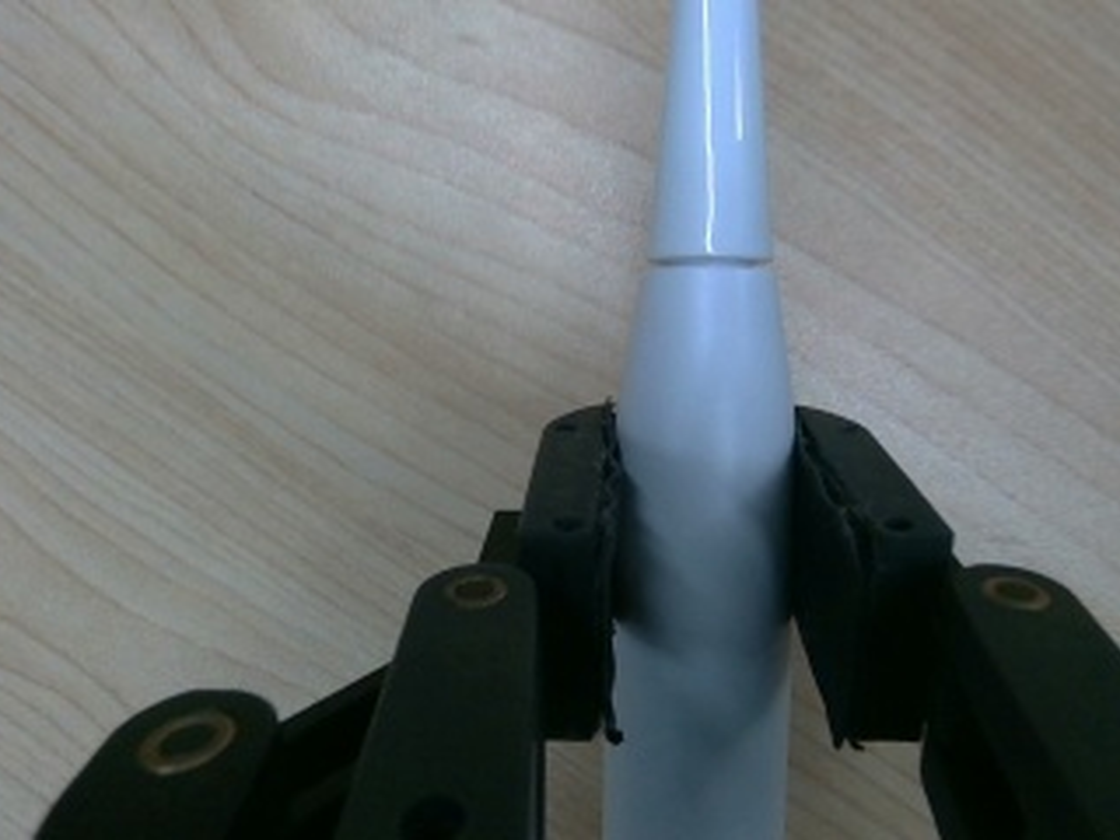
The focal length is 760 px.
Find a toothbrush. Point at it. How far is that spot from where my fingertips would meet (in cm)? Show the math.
Where the fingertips would meet: at (692, 463), depth ≈ 11.2 cm
Toothbrush: at (698, 768), depth ≈ 9.1 cm
Ahead = object depth - fingertip depth = 9.1 - 11.2 = -2.1 cm
Right of the fingertips ≈ -0.1 cm
Down from the fingertips ≈ 3.5 cm
Straight-line distance = √(ahead² + right² + down²) = √((-2.1)² + (-0.1)² + 3.5²) = 4.1 cm
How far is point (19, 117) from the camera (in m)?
0.123
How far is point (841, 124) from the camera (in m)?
0.121
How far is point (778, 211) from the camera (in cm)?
12.2
